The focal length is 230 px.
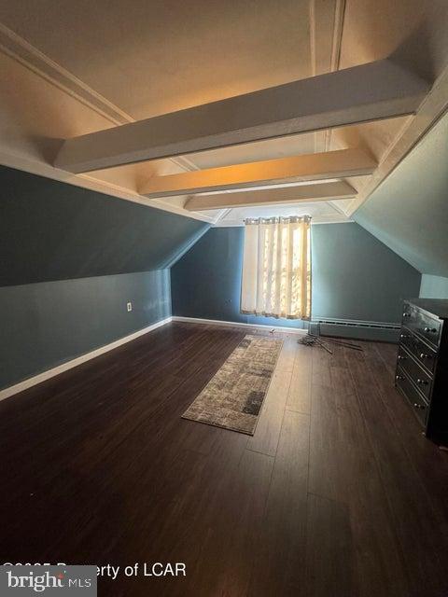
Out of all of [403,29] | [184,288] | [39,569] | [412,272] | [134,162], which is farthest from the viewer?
[184,288]

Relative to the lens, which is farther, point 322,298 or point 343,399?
point 322,298

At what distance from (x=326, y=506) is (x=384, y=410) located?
114 centimetres

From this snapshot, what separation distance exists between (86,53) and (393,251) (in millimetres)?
3830

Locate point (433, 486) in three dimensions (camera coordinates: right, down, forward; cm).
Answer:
(121, 109, 132)

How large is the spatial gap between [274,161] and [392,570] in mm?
2428

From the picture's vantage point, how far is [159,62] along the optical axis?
1069 millimetres

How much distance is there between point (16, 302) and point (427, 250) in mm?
3889

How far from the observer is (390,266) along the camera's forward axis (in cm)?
334

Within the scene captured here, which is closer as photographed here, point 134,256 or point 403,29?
point 403,29

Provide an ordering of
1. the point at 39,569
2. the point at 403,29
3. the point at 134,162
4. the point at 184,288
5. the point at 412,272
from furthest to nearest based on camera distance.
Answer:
the point at 184,288, the point at 412,272, the point at 134,162, the point at 39,569, the point at 403,29

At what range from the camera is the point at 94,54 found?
3.36 ft

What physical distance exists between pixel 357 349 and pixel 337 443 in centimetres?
195

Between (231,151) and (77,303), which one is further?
(77,303)

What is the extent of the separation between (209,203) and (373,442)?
277 centimetres

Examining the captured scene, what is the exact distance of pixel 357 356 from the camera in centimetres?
300

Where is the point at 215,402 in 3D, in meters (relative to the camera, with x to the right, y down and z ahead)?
(-0.08, 0.94, 2.07)

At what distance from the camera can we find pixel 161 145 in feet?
3.92

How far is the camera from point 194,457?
1.51m

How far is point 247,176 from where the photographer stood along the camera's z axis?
1891 mm

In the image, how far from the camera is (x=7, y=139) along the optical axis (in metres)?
1.21

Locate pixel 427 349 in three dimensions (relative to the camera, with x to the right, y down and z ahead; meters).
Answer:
(1.53, 0.38, 1.72)

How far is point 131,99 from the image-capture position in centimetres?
131
